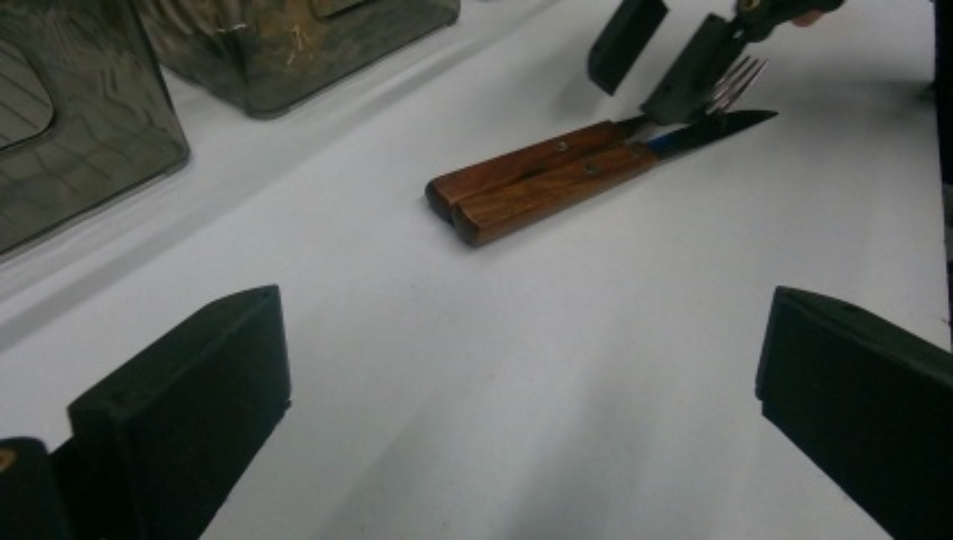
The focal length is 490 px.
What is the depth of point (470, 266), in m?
0.17
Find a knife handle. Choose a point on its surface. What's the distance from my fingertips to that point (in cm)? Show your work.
Where the fingertips would meet: at (518, 302), depth ≈ 11.4 cm
Knife handle: at (497, 210), depth ≈ 17.9 cm
Ahead = object depth - fingertip depth = 17.9 - 11.4 = 6.5 cm
Right of the fingertips ≈ -0.2 cm
Down from the fingertips ≈ -2.9 cm
Straight-line distance = √(ahead² + right² + down²) = √(6.5² + (-0.2)² + (-2.9)²) = 7.1 cm
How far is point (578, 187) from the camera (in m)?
0.20
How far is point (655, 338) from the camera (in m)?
0.16
